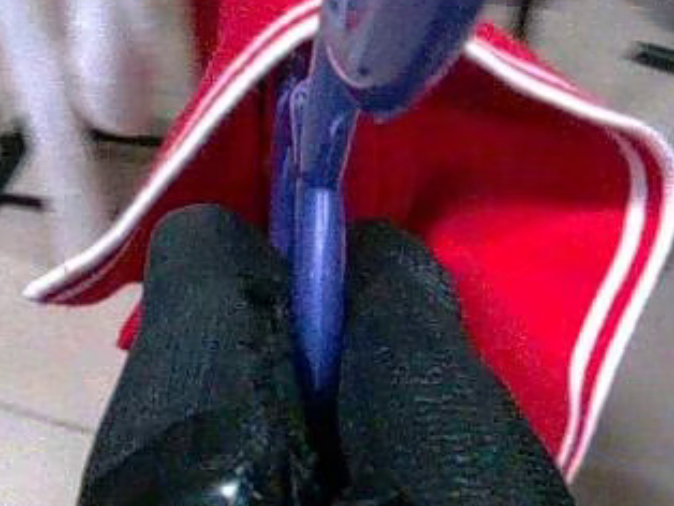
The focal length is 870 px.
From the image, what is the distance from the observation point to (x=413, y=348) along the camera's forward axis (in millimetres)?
69

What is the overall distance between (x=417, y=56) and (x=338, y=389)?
2.7 cm

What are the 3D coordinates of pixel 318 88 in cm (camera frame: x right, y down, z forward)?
(-0.2, -1.4, 7.1)

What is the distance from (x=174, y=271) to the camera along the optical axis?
7.5cm

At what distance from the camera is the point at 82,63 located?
88.2cm

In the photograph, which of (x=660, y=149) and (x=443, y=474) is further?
(x=660, y=149)

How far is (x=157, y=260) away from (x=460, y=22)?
3.5 cm

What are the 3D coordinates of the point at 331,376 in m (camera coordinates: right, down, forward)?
(-0.001, 0.010, 0.072)

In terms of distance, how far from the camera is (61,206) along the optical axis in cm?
96.2

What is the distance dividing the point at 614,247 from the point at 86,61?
2.750 ft

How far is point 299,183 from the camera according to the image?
0.266 feet

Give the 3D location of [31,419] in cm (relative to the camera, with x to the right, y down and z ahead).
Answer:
(-35.0, 19.0, 97.7)

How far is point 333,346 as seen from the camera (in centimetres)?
7.3

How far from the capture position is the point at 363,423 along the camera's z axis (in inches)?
2.54

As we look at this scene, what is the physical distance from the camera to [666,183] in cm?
11.5

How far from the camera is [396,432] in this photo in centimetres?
6.3

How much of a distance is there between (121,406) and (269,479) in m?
0.013

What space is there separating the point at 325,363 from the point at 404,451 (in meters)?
0.012
